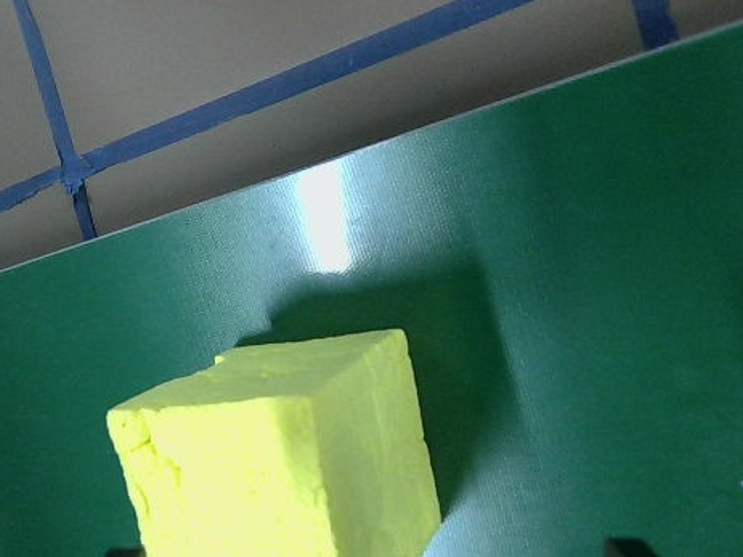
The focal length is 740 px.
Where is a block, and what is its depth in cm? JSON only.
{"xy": [281, 508], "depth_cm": 16.3}
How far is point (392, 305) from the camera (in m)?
0.21
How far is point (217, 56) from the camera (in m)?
0.29
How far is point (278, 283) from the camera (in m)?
0.22
